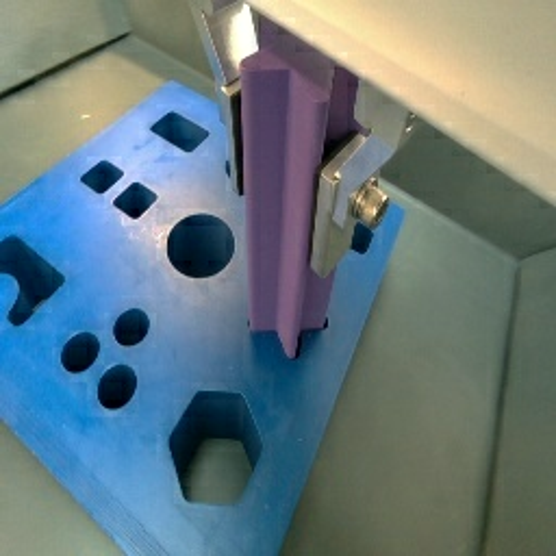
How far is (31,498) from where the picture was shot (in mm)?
184

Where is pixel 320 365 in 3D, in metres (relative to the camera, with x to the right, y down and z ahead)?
(0.026, 0.036, 0.184)

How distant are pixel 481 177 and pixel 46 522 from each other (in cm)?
37.0

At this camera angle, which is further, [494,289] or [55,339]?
[494,289]

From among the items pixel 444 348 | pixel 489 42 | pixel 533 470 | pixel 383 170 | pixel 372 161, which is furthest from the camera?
pixel 383 170

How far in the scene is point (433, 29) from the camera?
0.214ft

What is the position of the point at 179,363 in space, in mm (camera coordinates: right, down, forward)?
(-48, 33, 174)

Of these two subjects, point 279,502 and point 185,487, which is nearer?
point 279,502

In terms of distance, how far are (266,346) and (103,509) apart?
0.092m

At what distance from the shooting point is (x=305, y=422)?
166 millimetres

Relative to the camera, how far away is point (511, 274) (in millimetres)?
302

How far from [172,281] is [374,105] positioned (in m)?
0.140

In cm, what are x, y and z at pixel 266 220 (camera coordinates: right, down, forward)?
(-0.2, -1.8, 14.0)

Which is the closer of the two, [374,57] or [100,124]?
[374,57]

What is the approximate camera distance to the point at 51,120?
348 mm

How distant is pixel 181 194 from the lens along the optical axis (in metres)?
0.235

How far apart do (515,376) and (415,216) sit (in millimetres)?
137

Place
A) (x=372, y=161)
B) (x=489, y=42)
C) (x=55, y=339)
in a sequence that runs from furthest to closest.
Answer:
(x=55, y=339), (x=372, y=161), (x=489, y=42)

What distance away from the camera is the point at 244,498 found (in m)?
0.148

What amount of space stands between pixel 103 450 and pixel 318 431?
9.8 cm

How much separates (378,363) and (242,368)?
117 millimetres

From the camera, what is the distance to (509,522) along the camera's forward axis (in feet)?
0.613

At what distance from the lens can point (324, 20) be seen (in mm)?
77
